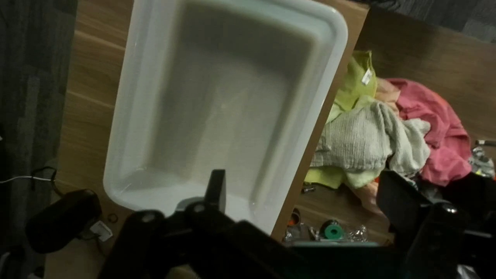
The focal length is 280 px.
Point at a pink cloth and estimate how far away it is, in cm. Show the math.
Location: (437, 127)
Endpoints: (419, 83), (453, 180)
Size in the image = sqrt((453 - 419)^2 + (180 - 83)^2) = 103 px
True size ≈ 24.9 cm
Depth = focal length * true size / size in the image = 280 * 24.9 / 103 = 67.7 cm
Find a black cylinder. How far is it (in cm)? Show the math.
Location: (64, 223)
Endpoints: (51, 204), (76, 238)
Size in the image = sqrt((76 - 51)^2 + (238 - 204)^2) = 42 px
True size ≈ 11.5 cm
Depth = focal length * true size / size in the image = 280 * 11.5 / 42 = 76.7 cm
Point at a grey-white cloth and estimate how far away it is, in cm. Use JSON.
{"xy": [356, 140], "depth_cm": 65.2}
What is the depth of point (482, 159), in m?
0.711
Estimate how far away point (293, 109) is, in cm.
43.1
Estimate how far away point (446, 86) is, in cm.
68.1
